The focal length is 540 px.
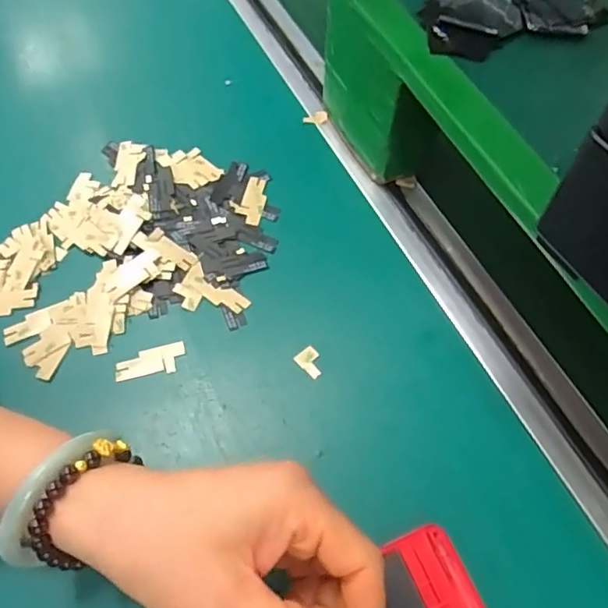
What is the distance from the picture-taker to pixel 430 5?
300 mm

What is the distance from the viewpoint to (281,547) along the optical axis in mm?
194

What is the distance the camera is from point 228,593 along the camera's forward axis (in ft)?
0.598

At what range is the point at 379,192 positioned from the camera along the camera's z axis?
38.1 cm

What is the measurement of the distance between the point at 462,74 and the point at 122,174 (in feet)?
0.762

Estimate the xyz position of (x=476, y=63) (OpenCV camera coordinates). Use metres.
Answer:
(0.092, -0.128, 0.289)

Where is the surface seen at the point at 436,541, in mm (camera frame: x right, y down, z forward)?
(64, 116, 266)

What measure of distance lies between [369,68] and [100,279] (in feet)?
0.674

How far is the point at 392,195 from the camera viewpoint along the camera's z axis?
1.256 ft

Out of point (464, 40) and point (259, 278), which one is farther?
point (259, 278)

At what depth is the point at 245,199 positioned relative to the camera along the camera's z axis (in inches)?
14.65

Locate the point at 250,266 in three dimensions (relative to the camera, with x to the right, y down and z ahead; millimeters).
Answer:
(-34, -24, 348)

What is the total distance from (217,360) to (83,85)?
2.580 ft

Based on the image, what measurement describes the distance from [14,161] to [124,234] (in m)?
0.860

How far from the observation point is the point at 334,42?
35.8 centimetres

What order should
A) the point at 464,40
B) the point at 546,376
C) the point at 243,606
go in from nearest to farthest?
1. the point at 243,606
2. the point at 464,40
3. the point at 546,376

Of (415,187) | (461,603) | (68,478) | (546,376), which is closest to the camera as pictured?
(68,478)

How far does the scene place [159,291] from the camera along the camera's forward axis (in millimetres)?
338

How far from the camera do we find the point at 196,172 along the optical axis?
1.261 feet

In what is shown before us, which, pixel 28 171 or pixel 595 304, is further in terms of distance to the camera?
pixel 28 171

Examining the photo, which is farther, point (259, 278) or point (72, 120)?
point (72, 120)

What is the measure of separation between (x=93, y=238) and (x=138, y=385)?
4.13 inches

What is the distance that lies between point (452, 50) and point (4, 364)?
0.306 meters
